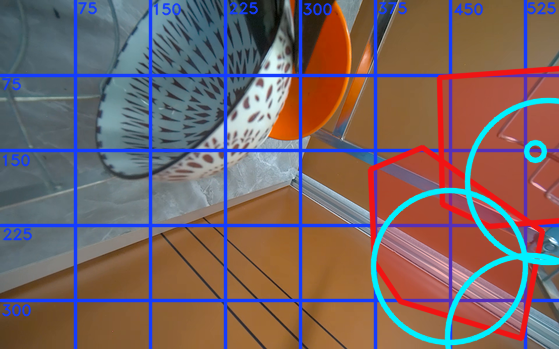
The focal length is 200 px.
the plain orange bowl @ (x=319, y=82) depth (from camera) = 6.6 in
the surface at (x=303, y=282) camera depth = 12.2 in
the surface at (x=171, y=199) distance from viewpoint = 9.8 in
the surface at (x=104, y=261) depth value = 9.0 in
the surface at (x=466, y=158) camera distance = 17.2 in
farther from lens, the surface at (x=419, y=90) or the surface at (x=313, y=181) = The surface at (x=313, y=181)
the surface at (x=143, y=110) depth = 4.4 in
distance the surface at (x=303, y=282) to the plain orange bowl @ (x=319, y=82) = 10.7 in
